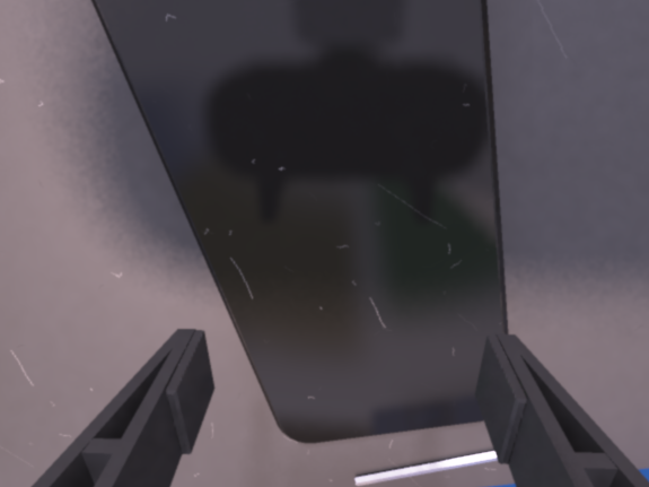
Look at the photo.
1. Need the farther of the phone near column 332, row 183 and pixel column 306, row 485 from the camera. Answer in a sentence.
Pixel column 306, row 485 is deeper.
2. Say whether pixel column 454, row 243 sits closer to the lens than pixel column 423, row 485 does.
Yes.
3. Is it pixel column 41, row 10 or pixel column 414, row 470 that's farther from the camera? Answer in a sentence.
Pixel column 414, row 470 is farther.
4. Is pixel column 333, row 453 more in the foreground than pixel column 199, row 153?
No.
5. Let me check the distance from pixel column 423, row 485 to the phone near column 332, row 183. Report lengths in centimeters. Roughly is fine. Tell me briefly.
~13 centimetres
